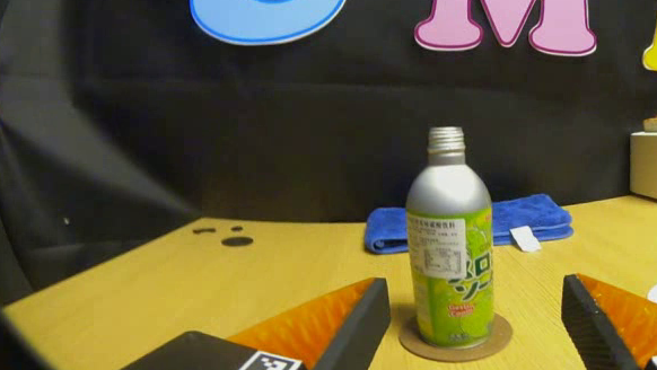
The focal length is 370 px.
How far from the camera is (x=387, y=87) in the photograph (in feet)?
1.939

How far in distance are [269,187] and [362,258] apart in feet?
0.816

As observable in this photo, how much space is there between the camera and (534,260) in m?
0.432

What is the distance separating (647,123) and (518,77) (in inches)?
14.87

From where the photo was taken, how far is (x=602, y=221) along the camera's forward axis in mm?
520

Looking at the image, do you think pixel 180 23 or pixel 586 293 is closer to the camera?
pixel 586 293

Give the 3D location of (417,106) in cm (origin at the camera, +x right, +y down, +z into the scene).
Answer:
(15.2, -15.4, 59.8)

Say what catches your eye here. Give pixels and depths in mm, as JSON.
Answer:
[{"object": "folded blue towel", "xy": [531, 218], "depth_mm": 536}, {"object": "round coaster", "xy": [458, 353], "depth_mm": 265}]

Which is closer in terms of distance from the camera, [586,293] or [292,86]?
[586,293]

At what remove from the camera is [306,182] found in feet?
2.204

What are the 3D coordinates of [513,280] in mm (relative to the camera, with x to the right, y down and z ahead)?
(208, 141, 385)

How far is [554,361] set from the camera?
8.64 inches

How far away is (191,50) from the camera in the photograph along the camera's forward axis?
0.597 metres

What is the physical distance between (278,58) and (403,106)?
0.241 m

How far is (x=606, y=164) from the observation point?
0.618 meters

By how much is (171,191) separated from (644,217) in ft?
3.057

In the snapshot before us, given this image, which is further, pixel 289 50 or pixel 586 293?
pixel 289 50

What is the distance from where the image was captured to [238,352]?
0.096 m
